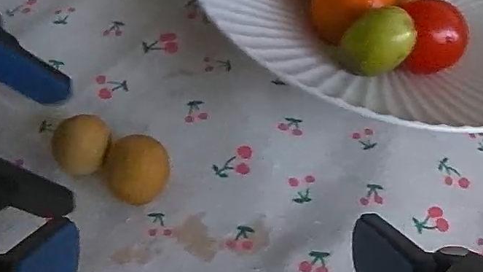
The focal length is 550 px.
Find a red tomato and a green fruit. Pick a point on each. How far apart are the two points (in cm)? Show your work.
Red tomato: at (442, 28), depth ≈ 23.3 cm
Green fruit: at (382, 39), depth ≈ 22.1 cm
Offset in the image plane ≈ 3.4 cm
Depth offset = 23.3 - 22.1 = 1.2 cm
Distance = √(offset in the image plane² + depth offset²) = √(3.4² + 1.2²) = 3.6 cm
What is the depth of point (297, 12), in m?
0.28
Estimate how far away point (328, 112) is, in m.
0.25
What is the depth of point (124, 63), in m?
0.26
